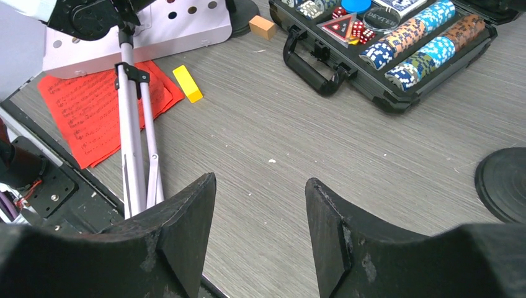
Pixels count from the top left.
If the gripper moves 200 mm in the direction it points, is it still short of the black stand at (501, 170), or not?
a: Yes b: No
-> b
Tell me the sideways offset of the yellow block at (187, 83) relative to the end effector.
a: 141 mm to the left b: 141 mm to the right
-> a
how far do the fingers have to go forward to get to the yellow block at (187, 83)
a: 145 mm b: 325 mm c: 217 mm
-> b
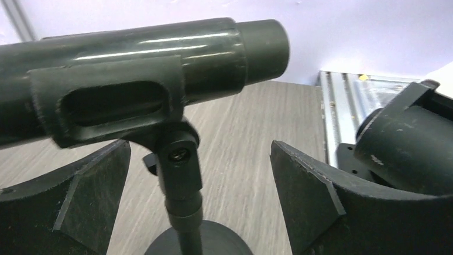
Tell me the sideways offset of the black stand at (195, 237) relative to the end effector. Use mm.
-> 3 mm to the left.
